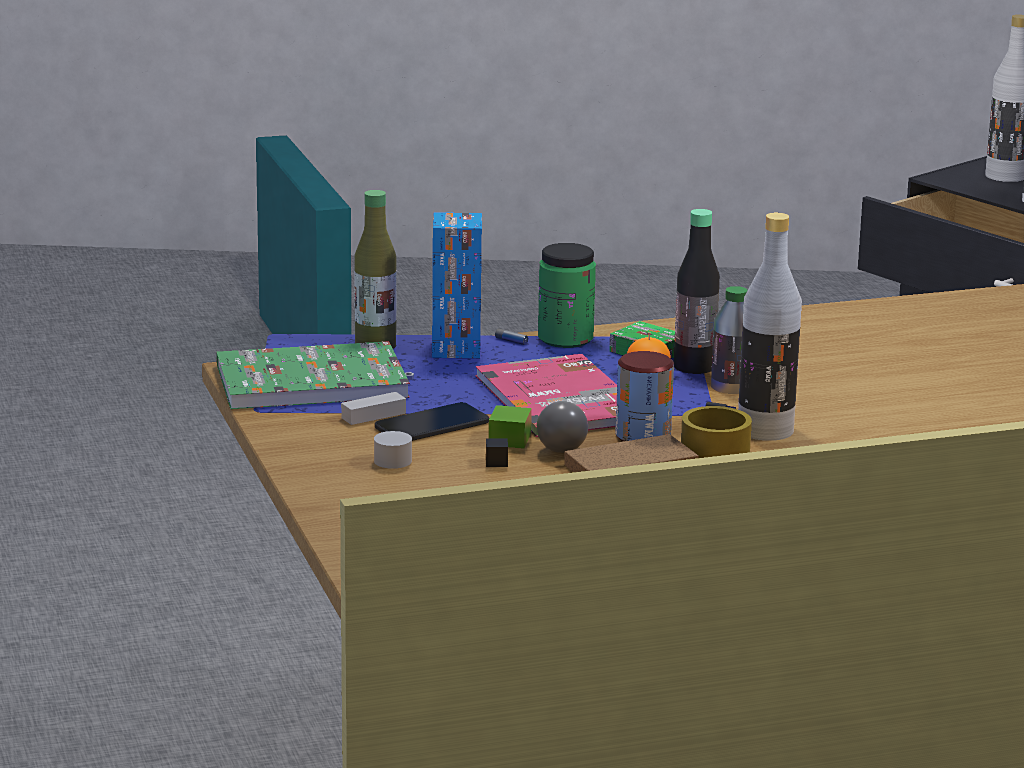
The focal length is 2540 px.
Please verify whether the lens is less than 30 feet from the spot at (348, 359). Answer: Yes.
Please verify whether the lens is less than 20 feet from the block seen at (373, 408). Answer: Yes.
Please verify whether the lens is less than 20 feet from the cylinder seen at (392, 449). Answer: Yes.
